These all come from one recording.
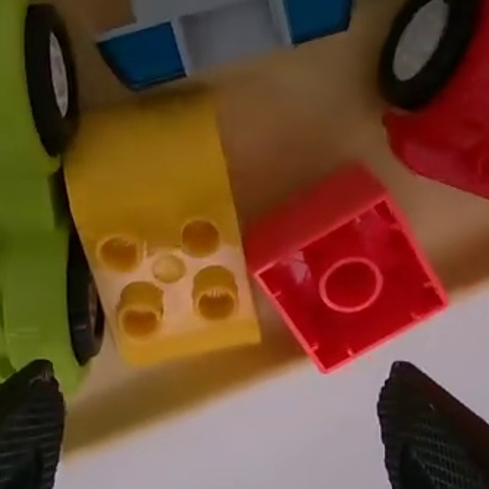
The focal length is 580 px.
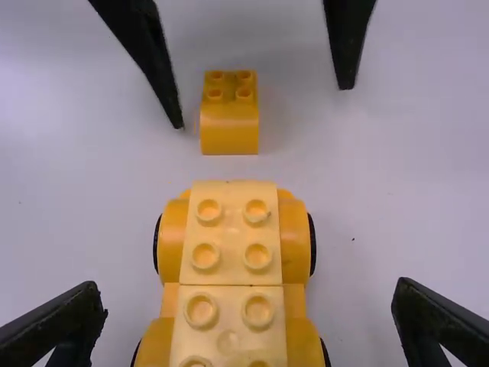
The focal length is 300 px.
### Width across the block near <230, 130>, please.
1.2in.

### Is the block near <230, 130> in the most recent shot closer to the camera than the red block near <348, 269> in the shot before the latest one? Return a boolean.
False

